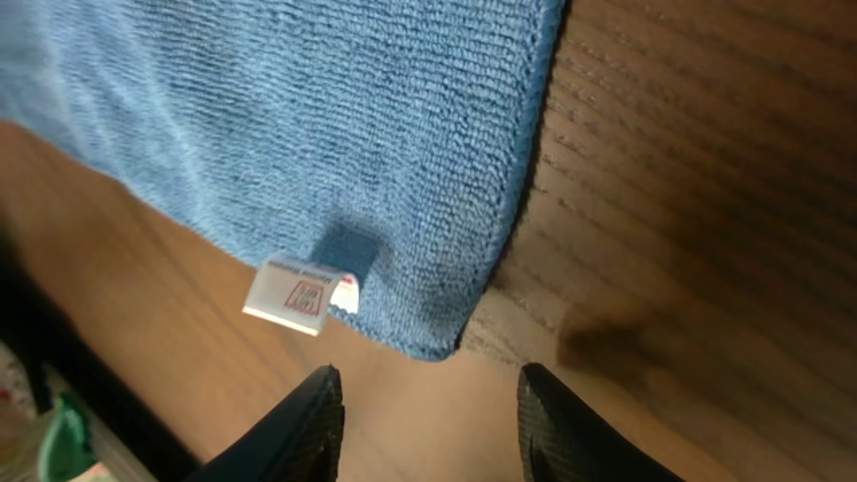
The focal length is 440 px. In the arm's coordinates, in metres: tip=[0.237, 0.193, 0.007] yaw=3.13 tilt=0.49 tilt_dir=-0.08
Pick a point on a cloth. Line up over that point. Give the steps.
Cloth: at (314, 125)
Spot straight below the gripper: (463, 346)
Offset right in the image ≈ -0.043 m
Offset up in the image ≈ 0.053 m
Image right, in the arm's axes = (cos(yaw), sin(yaw)) = (cos(3.13), sin(3.13)) = (-1.000, 0.012)
Image up, in the arm's axes = (-sin(yaw), cos(yaw)) = (-0.012, -1.000)
Move = offset right × image right + offset up × image up = -0.043 × (-1.000, 0.012) + 0.053 × (-0.012, -1.000) = (0.042, -0.054) m
Goal = tip + move = (0.237, 0.193) + (0.042, -0.054) = (0.279, 0.139) m
Distance to move = √(0.042² + (-0.054)²) = 0.068 m
Lined up before the move (within 0.02 m)? 0.068 ≥ 0.02, so no
